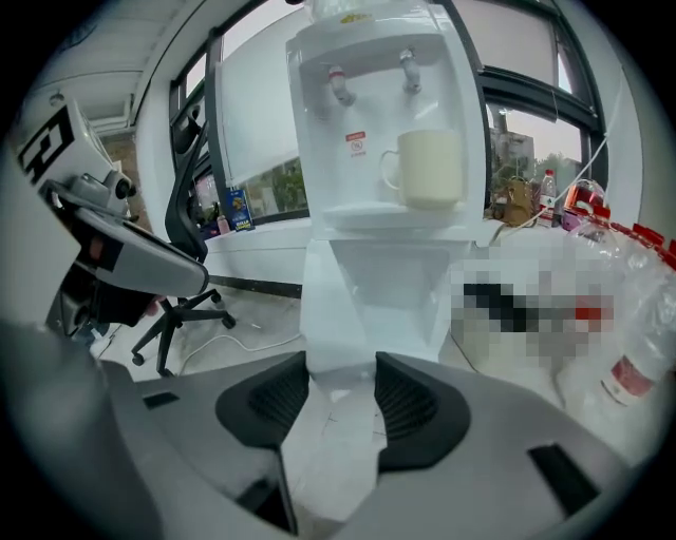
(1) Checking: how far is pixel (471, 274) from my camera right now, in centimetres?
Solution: I'd estimate 48 centimetres.
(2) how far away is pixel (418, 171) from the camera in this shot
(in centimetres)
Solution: Estimated at 16 centimetres.
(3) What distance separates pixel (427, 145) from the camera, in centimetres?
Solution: About 14 centimetres.
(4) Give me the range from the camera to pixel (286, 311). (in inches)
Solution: Close to 30 inches.
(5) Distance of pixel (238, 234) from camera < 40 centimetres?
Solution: No
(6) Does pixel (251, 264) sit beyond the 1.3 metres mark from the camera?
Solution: No
